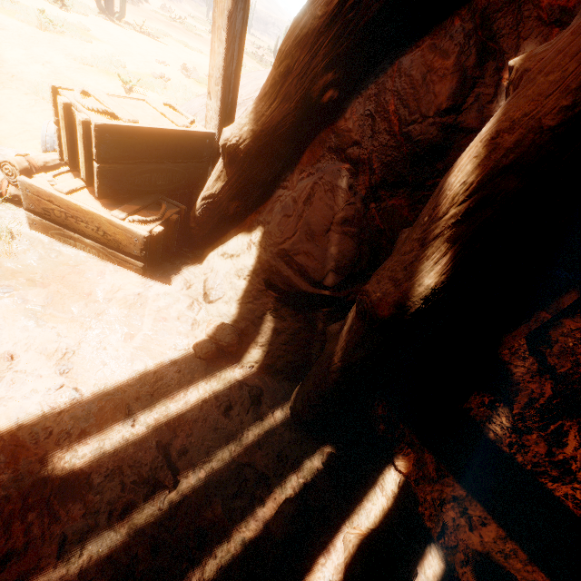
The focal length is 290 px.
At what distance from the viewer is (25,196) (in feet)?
7.67

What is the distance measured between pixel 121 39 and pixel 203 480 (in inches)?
621

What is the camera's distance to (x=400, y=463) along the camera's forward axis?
2.20 m

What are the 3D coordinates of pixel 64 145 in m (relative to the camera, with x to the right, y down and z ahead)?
(-1.84, -1.18, 2.36)

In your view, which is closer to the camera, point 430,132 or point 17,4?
point 430,132

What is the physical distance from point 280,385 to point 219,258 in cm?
132

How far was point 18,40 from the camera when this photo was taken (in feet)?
23.3

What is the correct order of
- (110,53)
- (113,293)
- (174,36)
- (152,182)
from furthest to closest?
(174,36) → (110,53) → (152,182) → (113,293)

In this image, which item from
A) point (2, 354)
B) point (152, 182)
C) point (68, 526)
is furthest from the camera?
point (152, 182)

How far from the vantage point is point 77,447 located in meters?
1.63

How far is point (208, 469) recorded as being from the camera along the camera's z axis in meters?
1.79

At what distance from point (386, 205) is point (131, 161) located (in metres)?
2.03

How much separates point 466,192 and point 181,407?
201 cm

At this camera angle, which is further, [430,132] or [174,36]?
[174,36]

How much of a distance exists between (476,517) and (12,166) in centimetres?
462

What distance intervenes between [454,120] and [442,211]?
563mm

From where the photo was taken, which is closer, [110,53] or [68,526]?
[68,526]

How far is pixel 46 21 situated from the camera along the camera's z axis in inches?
328

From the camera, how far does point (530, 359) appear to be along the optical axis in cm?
158

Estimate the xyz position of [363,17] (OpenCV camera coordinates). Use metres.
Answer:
(0.36, -1.33, 1.41)

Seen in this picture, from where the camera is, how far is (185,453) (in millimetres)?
1799

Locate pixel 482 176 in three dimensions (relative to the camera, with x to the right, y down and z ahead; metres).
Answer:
(0.68, -0.40, 1.02)

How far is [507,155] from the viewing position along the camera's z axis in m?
0.96
